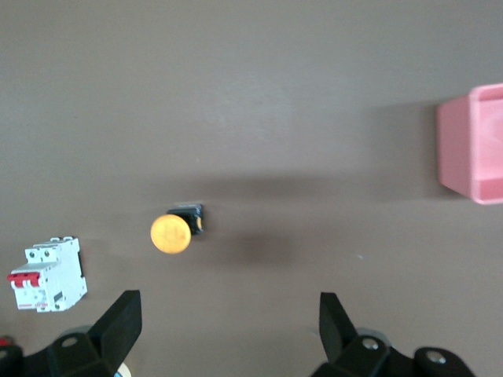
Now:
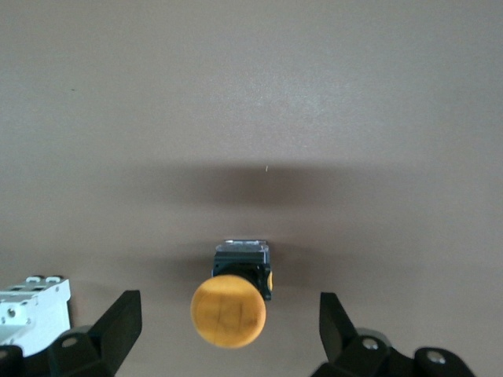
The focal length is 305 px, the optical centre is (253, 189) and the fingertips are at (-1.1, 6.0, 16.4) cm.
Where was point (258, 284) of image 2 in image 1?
[190, 224]
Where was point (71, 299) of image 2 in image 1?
[80, 251]
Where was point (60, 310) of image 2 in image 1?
[74, 258]
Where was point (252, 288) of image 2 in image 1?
[183, 221]
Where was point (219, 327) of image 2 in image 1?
[165, 241]
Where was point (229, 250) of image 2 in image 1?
[176, 209]
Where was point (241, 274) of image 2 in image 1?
[178, 216]
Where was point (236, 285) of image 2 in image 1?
[174, 218]
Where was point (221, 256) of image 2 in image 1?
[170, 211]
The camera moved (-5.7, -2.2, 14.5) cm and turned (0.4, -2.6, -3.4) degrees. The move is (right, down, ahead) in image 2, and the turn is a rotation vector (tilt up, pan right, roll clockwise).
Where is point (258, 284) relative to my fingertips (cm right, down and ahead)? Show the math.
In image 1: (190, 224)
Lens distortion: small
Corrected for the turn = (190, 224) rotated by (-0.4, 2.6, 3.4) degrees = (202, 222)
Disparity in y = 222 - 284 = -62 px
Pixels from centre = 222 - 189 = 33 px
Depth = (focal length * move down - pixels from centre * move ahead) / disparity = (305 * (-2.2) - 33 * 14.5) / (-62) = (-671 - 478.5) / (-62) = -1149.5 / (-62) = 18.5 cm
Right of the camera = (x - centre x) * depth / focal length = (258 - 253) * 18.5 / 305 = 0.3 cm
Down from the camera = (y - centre y) * depth / focal length = (284 - 189) * 18.5 / 305 = 5.8 cm
From the fingertips = (right, down, depth) - fingertips = (0.3, 5.8, 18.5) - (-1.1, 6.0, 16.4) = (1.4, -0.2, 2.1) cm
Between the fingers? no
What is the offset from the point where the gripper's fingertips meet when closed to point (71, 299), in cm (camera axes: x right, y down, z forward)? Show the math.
In image 1: (80, 251)
Lens distortion: small
Corrected for the turn = (80, 251) rotated by (-0.4, 2.6, 3.4) degrees = (94, 242)
Disparity in y = 242 - 299 = -57 px
Pixels from centre = 242 - 189 = 53 px
Depth = (focal length * move down - pixels from centre * move ahead) / disparity = (305 * (-2.2) - 53 * 14.5) / (-57) = (-671 - 768.5) / (-57) = -1439.5 / (-57) = 25.3 cm
Right of the camera: about -15.3 cm
Down from the camera: about 9.2 cm
From the fingertips = (right, down, depth) - fingertips = (-15.3, 9.2, 25.3) - (-1.1, 6.0, 16.4) = (-14.2, 3.2, 8.9) cm
Between the fingers? no
